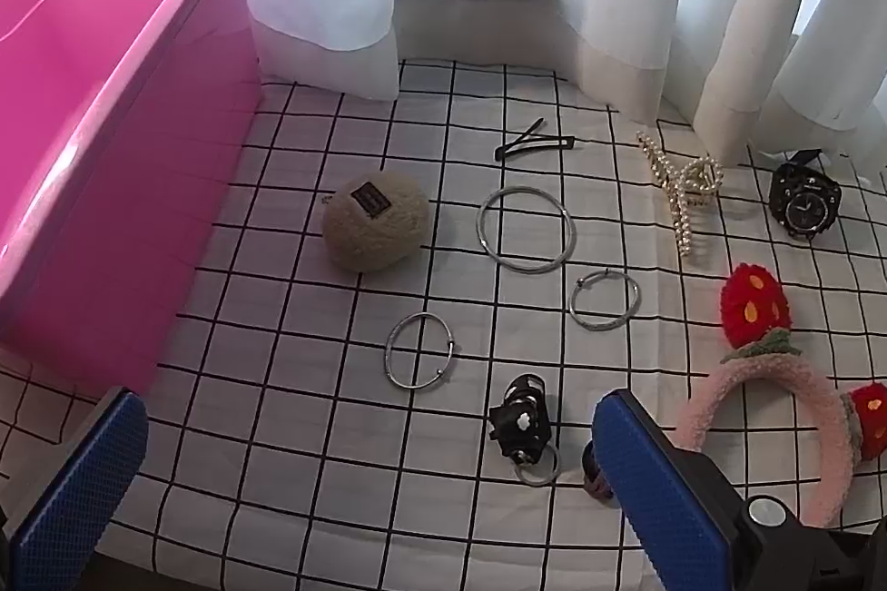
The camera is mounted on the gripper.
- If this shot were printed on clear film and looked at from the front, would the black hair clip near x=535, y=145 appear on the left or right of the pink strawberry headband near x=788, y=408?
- left
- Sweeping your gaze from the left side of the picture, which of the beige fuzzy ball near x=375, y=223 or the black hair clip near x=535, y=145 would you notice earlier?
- the beige fuzzy ball
